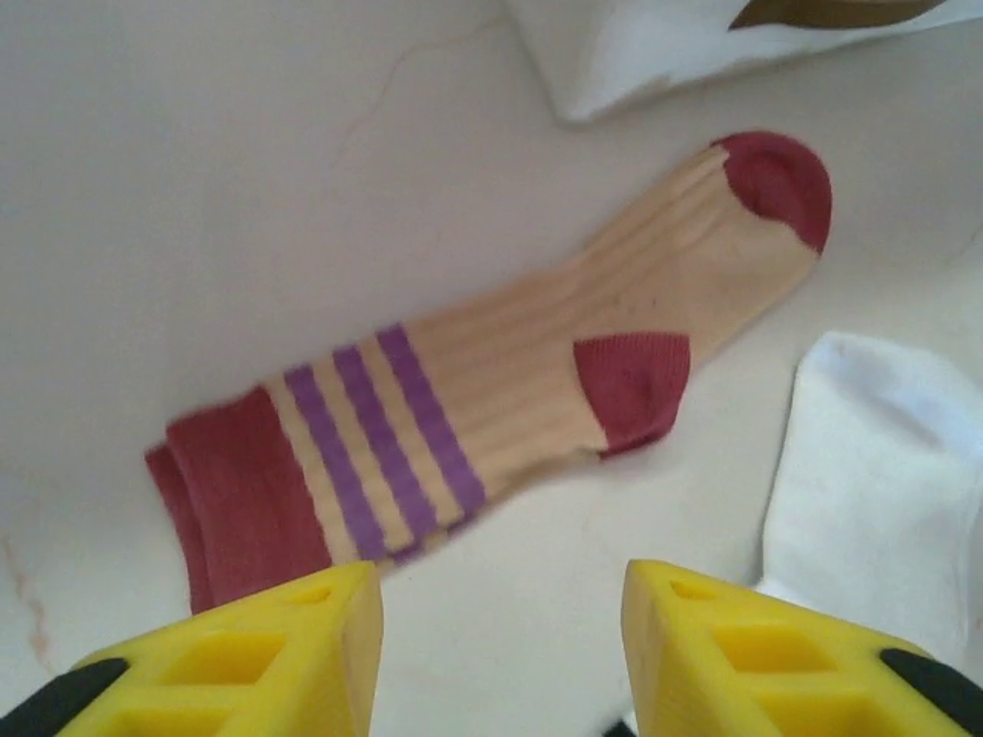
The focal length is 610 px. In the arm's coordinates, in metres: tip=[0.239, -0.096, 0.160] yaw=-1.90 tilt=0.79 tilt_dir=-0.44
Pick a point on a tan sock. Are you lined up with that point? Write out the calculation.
Tan sock: pixel (507, 392)
Going straight down, the gripper lands at: (461, 584)
Offset right in the picture ≈ 0.017 m
Offset up in the picture ≈ 0.073 m
Picture right, in the arm's axes = (cos(yaw), sin(yaw)) = (cos(-1.90), sin(-1.90)) = (-0.323, -0.946)
Picture up, in the arm's axes = (-sin(yaw), cos(yaw)) = (0.946, -0.323)
Move = offset right × picture right + offset up × picture up = 0.017 × (-0.323, -0.946) + 0.073 × (0.946, -0.323) = (0.064, -0.040) m
Goal = tip + move = (0.239, -0.096) + (0.064, -0.040) = (0.303, -0.136) m
Distance to move = √(0.064² + (-0.040)²) = 0.075 m
Lined up (within 0.02 m)? 0.075 ≥ 0.02, so no
